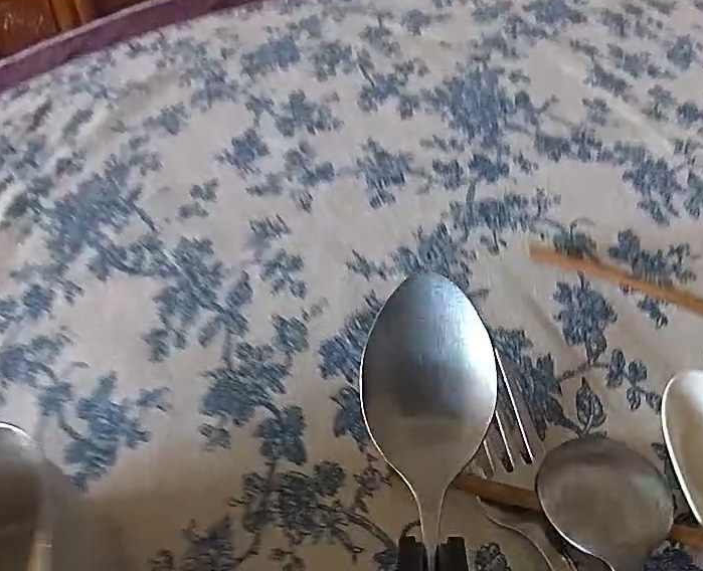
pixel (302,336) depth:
9.4 inches
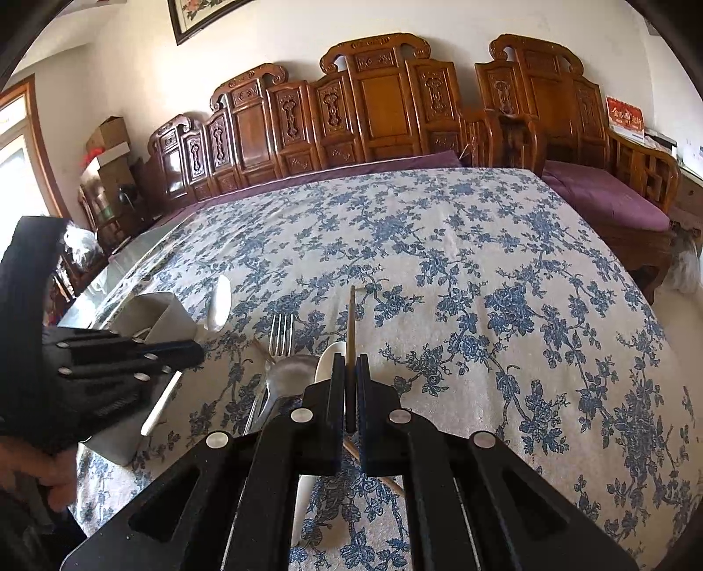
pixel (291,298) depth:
11.7 inches
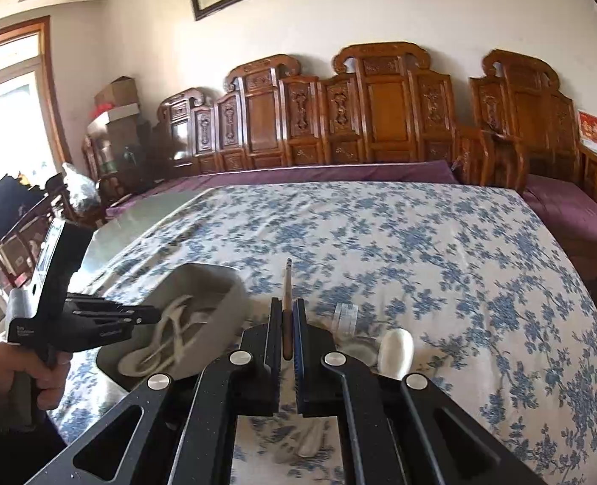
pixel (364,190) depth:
25.3 inches
